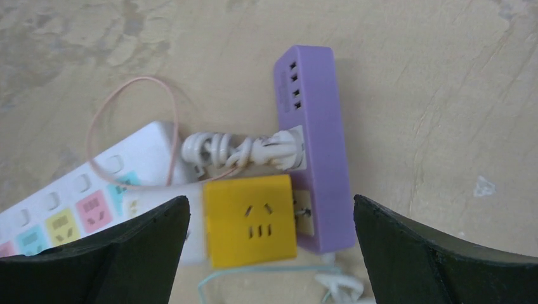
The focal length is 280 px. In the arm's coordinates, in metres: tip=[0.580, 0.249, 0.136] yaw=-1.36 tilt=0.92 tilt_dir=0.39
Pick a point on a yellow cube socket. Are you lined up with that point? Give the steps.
Yellow cube socket: at (249, 202)
Where the gripper would land if lowered straight down: (285, 199)
Error right in the image ≈ -0.023 m
Error up in the image ≈ -0.002 m
Image right, in the arm's axes = (cos(yaw), sin(yaw)) = (cos(-1.36), sin(-1.36)) = (0.209, -0.978)
Image up, in the arm's axes = (-sin(yaw), cos(yaw)) = (0.978, 0.209)
Move = error right × image right + error up × image up = -0.023 × (0.209, -0.978) + (-0.002) × (0.978, 0.209) = (-0.007, 0.022) m
Goal = tip + move = (0.580, 0.249) + (-0.007, 0.022) = (0.573, 0.271) m
Distance to move = √((-0.007)² + 0.022²) = 0.023 m
Lined up (within 0.02 m)? 0.023 ≥ 0.02, so no
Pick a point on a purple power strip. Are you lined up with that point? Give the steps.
Purple power strip: at (305, 71)
Where the gripper would land if lowered straight down: (285, 199)
Error right in the image ≈ 0.014 m
Error up in the image ≈ 0.092 m
Image right, in the arm's axes = (cos(yaw), sin(yaw)) = (cos(-1.36), sin(-1.36)) = (0.209, -0.978)
Image up, in the arm's axes = (-sin(yaw), cos(yaw)) = (0.978, 0.209)
Move = error right × image right + error up × image up = 0.014 × (0.209, -0.978) + 0.092 × (0.978, 0.209) = (0.093, 0.006) m
Goal = tip + move = (0.580, 0.249) + (0.093, 0.006) = (0.673, 0.255) m
Distance to move = √(0.093² + 0.006²) = 0.093 m
Lined up (within 0.02 m)? 0.093 ≥ 0.02, so no
